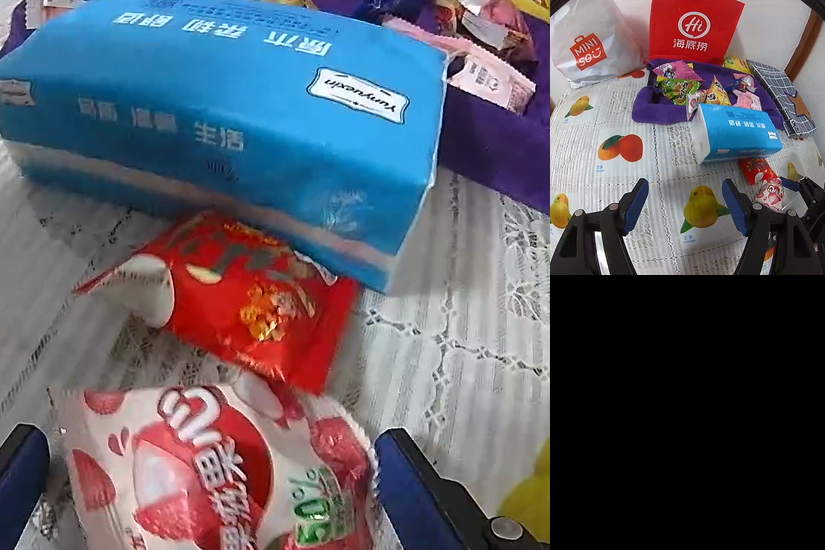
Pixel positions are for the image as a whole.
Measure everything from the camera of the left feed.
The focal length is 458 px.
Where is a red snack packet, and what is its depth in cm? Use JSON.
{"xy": [247, 297], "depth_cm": 11.3}
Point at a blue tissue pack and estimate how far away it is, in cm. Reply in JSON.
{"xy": [217, 115], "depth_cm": 11.2}
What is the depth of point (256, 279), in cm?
11.6
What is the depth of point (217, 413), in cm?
10.1
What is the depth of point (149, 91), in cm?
11.8
